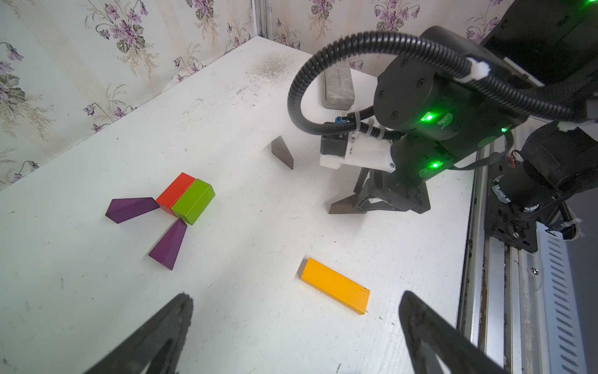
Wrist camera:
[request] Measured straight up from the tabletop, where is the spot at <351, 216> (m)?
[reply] It's 0.000 m up.
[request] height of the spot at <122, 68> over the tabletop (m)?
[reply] It's 0.057 m up.
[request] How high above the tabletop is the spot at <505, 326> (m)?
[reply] It's 0.000 m up.
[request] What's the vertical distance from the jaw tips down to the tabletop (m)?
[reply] I'd estimate 0.210 m.
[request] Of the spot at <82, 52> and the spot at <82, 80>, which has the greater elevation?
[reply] It's the spot at <82, 52>.
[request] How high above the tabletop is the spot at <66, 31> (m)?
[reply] Its height is 0.139 m.
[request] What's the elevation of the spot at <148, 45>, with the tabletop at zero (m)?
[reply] It's 0.074 m up.
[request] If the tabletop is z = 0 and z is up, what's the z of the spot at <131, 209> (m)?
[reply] It's 0.022 m up.
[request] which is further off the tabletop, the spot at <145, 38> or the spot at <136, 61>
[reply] The spot at <145, 38> is higher.
